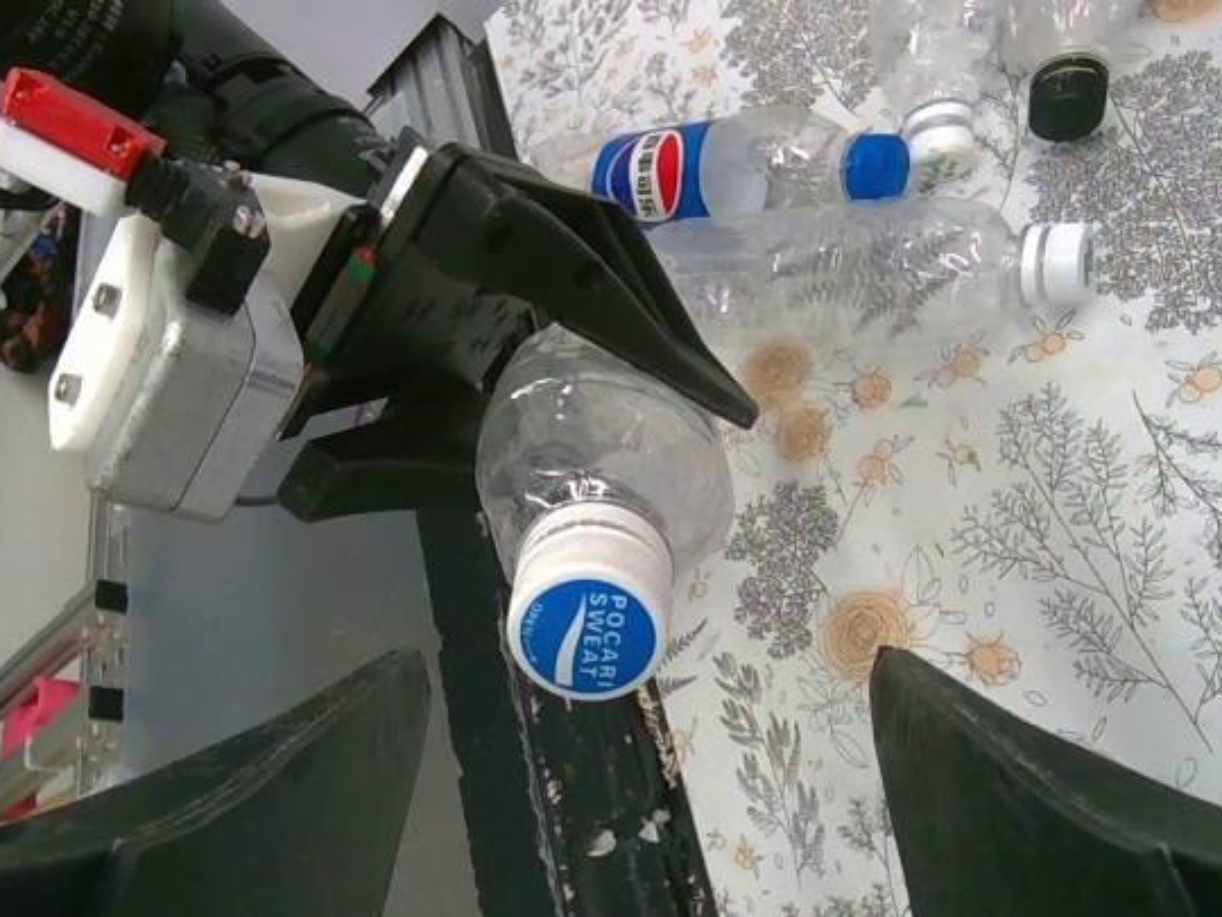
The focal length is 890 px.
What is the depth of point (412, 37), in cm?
76.0
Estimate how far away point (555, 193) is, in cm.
22.6
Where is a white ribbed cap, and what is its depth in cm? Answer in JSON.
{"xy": [1051, 261], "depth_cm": 33.4}
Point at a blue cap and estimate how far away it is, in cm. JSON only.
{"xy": [879, 164], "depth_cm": 39.9}
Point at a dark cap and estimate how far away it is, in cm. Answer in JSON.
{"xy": [1066, 93], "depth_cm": 36.3}
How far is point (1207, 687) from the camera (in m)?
0.306
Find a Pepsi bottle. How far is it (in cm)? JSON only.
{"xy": [680, 170], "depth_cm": 44.9}
